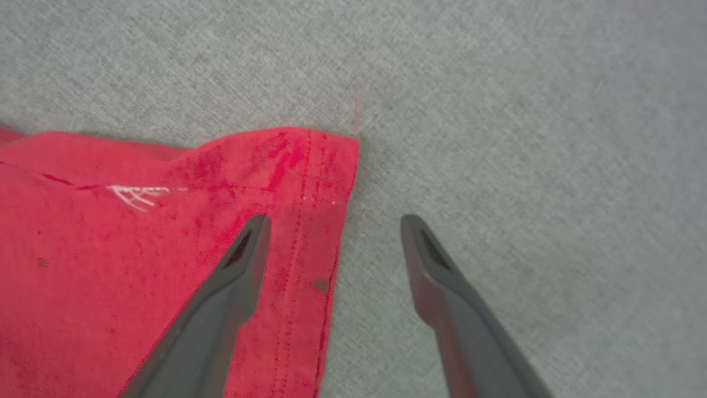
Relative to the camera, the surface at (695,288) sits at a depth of 169 millimeters.
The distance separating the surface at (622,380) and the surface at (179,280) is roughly 219 millimeters.
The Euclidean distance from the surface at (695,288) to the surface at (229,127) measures 239 millimeters.
